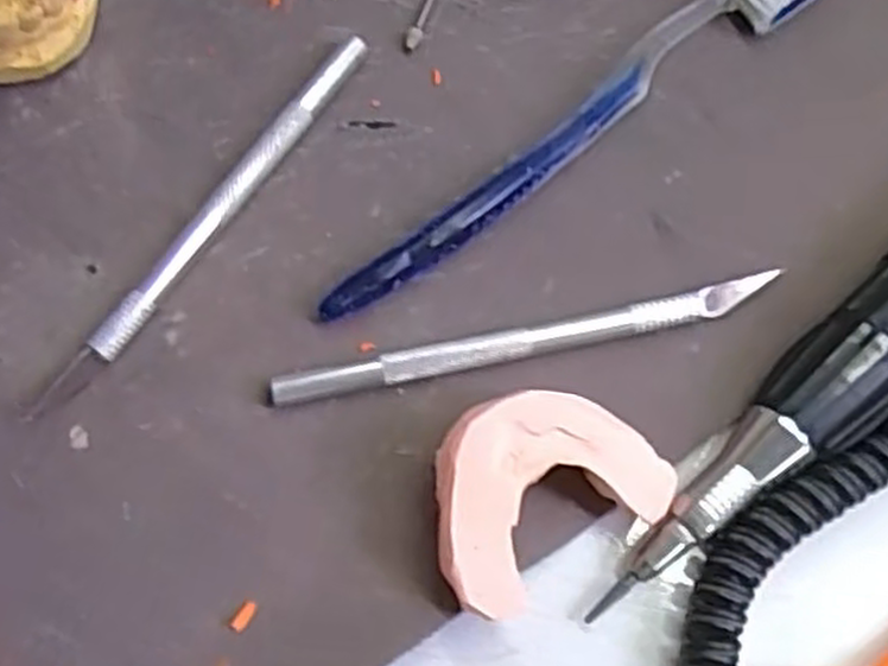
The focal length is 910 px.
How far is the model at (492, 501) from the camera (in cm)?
22.1
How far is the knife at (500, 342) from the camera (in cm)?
23.8
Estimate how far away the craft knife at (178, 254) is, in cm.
24.6
